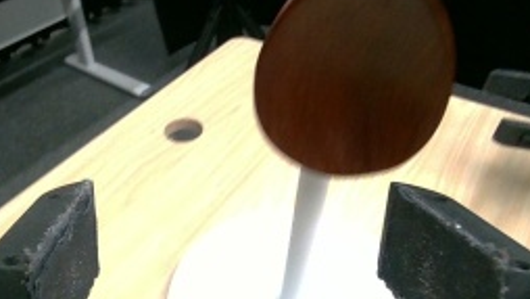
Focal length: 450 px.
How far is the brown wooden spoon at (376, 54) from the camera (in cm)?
17.3
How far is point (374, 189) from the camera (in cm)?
48.7
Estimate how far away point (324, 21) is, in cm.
17.6
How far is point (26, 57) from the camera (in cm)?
223.9
